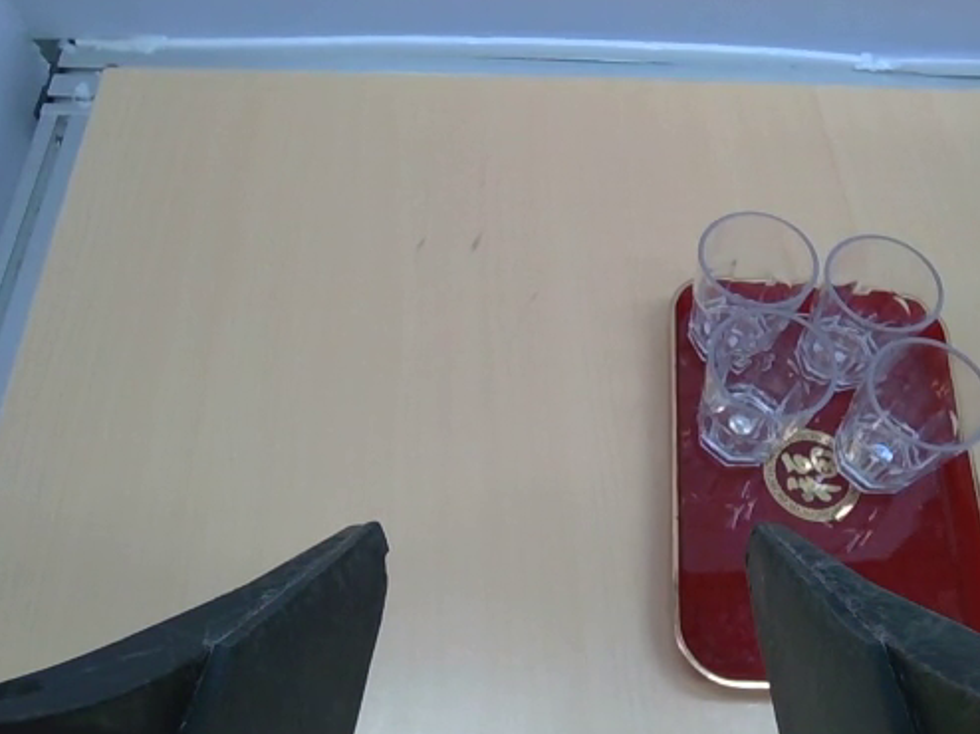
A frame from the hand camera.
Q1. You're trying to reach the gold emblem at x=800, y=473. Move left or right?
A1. right

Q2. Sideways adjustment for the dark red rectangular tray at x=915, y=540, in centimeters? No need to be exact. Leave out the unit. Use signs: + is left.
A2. -17

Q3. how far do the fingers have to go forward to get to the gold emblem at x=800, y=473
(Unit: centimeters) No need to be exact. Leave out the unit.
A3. 17

